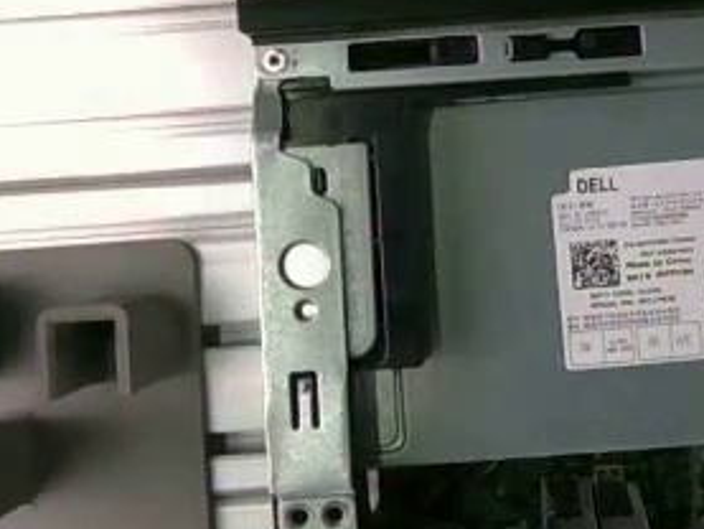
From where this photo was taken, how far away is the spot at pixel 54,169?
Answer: 39.5 centimeters
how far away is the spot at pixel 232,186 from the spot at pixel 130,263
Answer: 4.6 centimeters
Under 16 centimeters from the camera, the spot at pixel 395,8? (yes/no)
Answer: no
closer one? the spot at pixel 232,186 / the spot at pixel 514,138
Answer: the spot at pixel 514,138
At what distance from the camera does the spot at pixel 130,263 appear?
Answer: 38.8 centimeters
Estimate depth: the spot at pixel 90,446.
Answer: 39.4 centimeters
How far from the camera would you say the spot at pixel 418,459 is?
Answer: 22.0 centimeters
